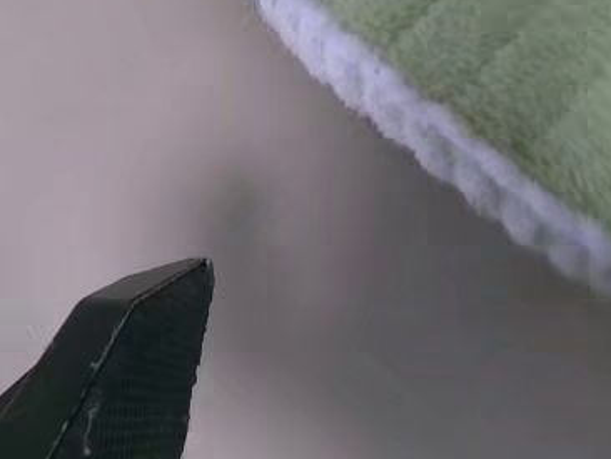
Pixel (371, 105) sits 11 centimeters from the camera.
Pixel (444, 34) is at a depth of 11 centimeters.
Pixel (448, 89) lies at a distance from pixel (289, 14) of about 3 centimeters.
From the viewpoint of this photo, pixel (600, 79) is 10 centimeters away.
